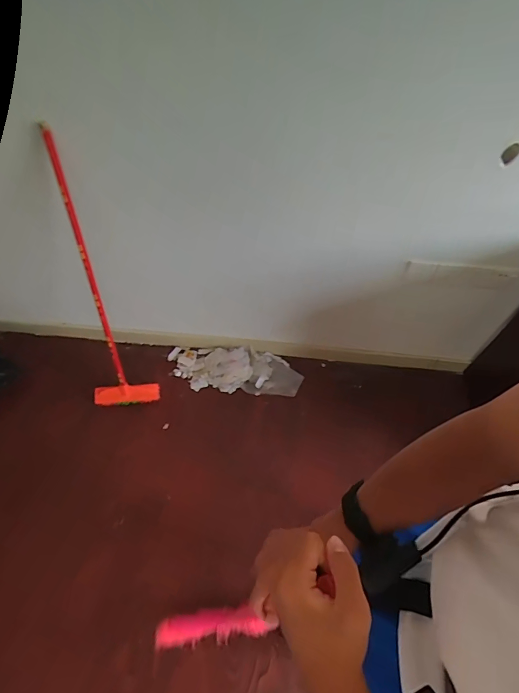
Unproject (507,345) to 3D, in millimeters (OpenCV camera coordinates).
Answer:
(929, -3, 1475)

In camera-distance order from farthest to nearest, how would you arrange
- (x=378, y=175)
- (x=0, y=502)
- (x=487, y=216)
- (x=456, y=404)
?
(x=456, y=404) > (x=0, y=502) > (x=487, y=216) > (x=378, y=175)

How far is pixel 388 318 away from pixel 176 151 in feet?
2.957

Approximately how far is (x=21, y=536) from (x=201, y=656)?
72.2cm

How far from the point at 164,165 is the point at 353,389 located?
1083 mm

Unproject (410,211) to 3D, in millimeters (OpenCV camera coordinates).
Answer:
(349, -312, 913)

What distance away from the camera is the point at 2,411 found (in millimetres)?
1500

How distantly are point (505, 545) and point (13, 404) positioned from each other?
65.10 inches

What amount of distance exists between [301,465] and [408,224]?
3.215ft

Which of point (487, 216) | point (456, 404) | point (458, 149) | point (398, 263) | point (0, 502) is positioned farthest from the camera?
point (456, 404)

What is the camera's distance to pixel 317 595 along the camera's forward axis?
11.71 inches

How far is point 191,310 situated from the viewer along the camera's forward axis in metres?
1.578

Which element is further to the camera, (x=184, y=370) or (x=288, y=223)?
(x=184, y=370)

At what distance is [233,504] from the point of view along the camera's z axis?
1.466 meters

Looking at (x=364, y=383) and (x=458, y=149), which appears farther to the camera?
(x=364, y=383)

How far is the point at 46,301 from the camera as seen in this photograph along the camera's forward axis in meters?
1.575

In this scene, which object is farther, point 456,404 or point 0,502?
point 456,404

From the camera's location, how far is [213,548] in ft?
4.539

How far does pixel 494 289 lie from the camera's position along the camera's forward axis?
1.246 m

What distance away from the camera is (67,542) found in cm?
130.3

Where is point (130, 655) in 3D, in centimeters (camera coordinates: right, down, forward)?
(-37.8, 90.3, 115.0)

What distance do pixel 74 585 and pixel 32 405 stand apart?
661 millimetres

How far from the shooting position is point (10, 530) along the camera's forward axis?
1362 millimetres
